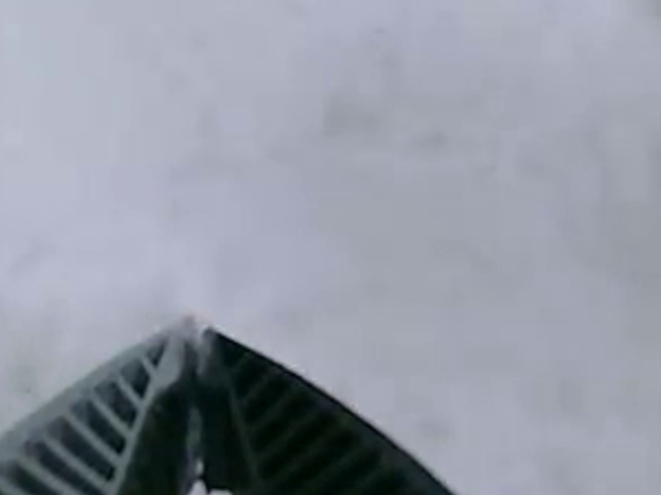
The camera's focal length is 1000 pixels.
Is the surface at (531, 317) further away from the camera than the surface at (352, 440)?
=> yes
